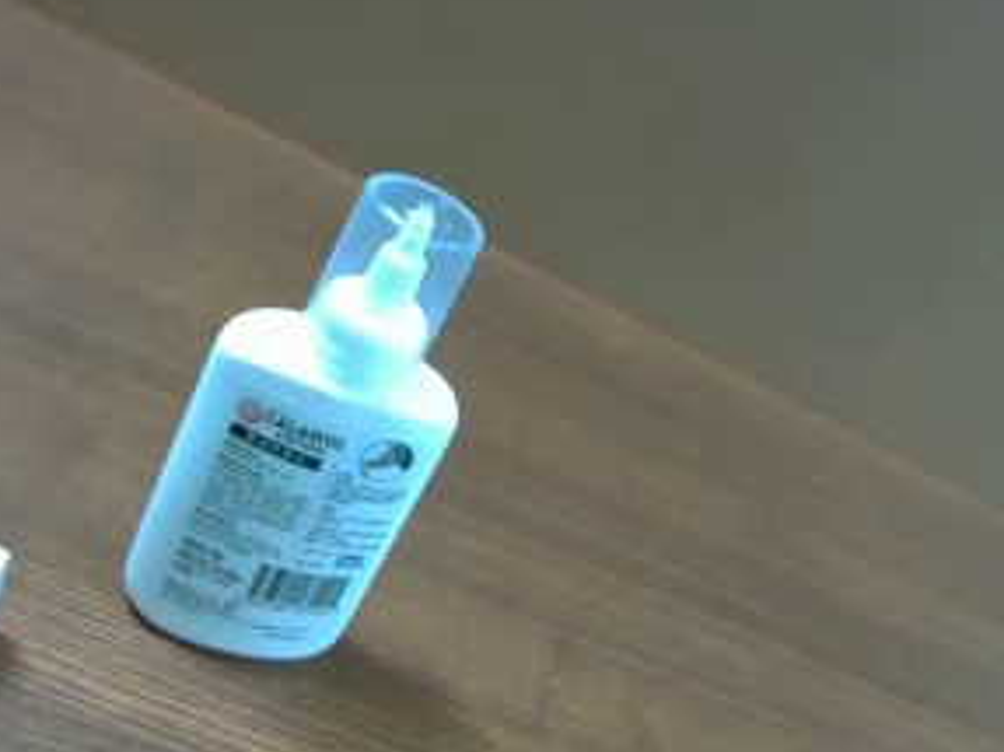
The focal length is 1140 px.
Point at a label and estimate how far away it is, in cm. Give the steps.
Pixel: (313, 487)
Endpoints: (202, 490), (379, 556)
Size in the image = sqrt((379 - 202)^2 + (556 - 490)^2) = 189 px
Real size ≈ 4.8 cm
Distance from the camera = focal length * real size / size in the image = 1140 * 4.8 / 189 = 29.0 cm
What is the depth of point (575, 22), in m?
0.552
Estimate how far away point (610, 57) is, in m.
0.559
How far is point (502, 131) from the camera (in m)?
0.581
